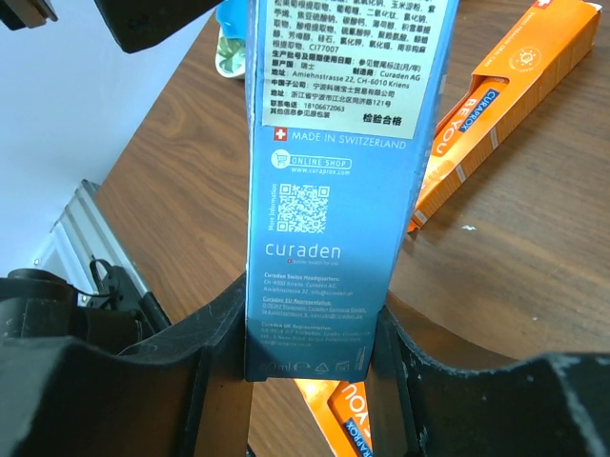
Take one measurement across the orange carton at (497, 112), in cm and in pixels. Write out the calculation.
Real size ≈ 4.0 cm
Edge pixels: (470, 86), (514, 128)
Size in the image = sqrt((514 - 470)^2 + (128 - 86)^2) = 61 px
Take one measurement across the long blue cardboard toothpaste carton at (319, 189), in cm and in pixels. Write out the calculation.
Real size ≈ 3.6 cm
Edge pixels: (250, 189), (418, 191)
Size in the image = sqrt((418 - 250)^2 + (191 - 189)^2) = 168 px
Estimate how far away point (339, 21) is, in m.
0.068
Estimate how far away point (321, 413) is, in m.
0.231
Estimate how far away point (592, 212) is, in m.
0.212
